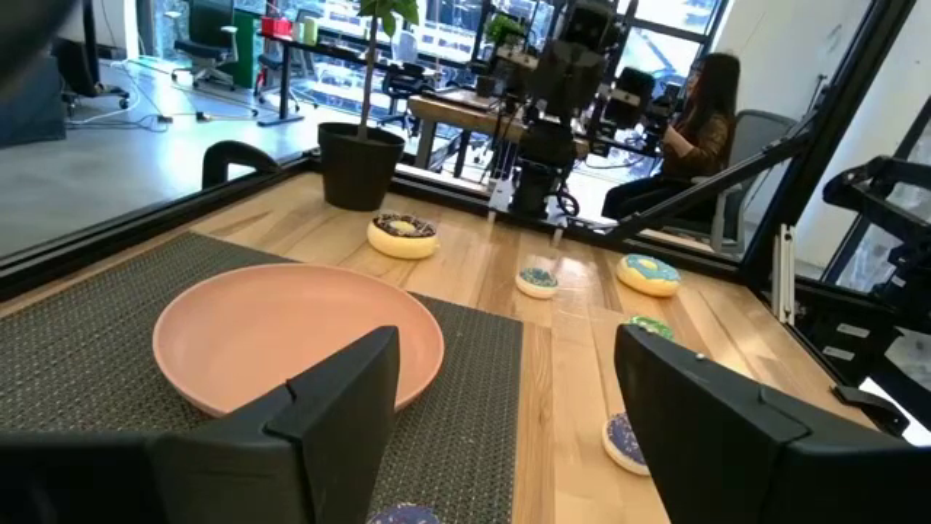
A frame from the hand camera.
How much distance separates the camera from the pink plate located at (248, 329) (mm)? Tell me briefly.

About 353 mm.

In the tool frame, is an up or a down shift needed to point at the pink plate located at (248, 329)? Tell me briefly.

It's down in the gripper's frame.

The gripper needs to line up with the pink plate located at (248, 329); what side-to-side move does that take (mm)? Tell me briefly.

About 177 mm to the left.

